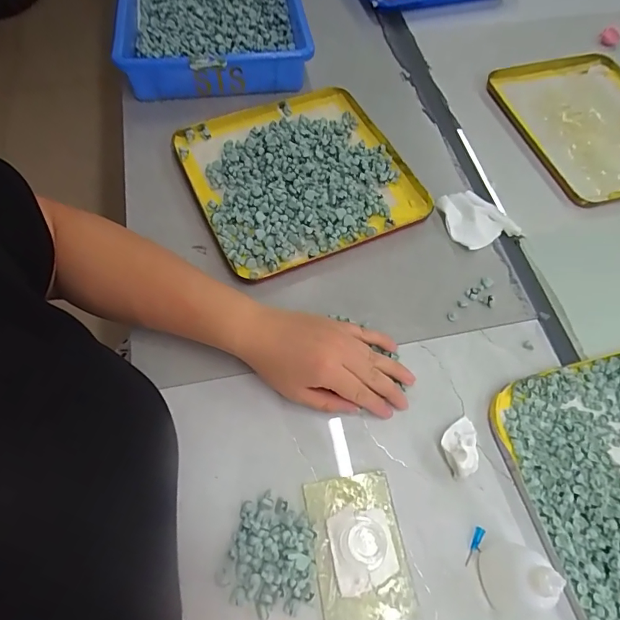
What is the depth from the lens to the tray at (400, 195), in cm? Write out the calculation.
Opposite edges: (203, 213), (391, 144)
Actual size across the view ~ 23.9 cm
Size in the image = sqrt((391 - 203)**2 + (213 - 144)**2) = 200 px
Focal length ~ 460 px
Distance = focal length * actual size / size in the image = 460 * 23.9 / 200 = 55.0 cm
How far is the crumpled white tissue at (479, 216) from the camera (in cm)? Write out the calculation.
Opposite edges: (451, 238), (511, 219)
Actual size across the view ~ 7.3 cm
Size in the image = sqrt((511 - 451)**2 + (238 - 219)**2) = 63 px
Distance = focal length * actual size / size in the image = 460 * 7.3 / 63 = 53.3 cm
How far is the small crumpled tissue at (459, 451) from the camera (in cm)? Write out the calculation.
Opposite edges: (453, 422), (473, 473)
Actual size across the view ~ 4.6 cm
Size in the image = sqrt((473 - 453)**2 + (473 - 422)**2) = 55 px
Distance = focal length * actual size / size in the image = 460 * 4.6 / 55 = 38.5 cm
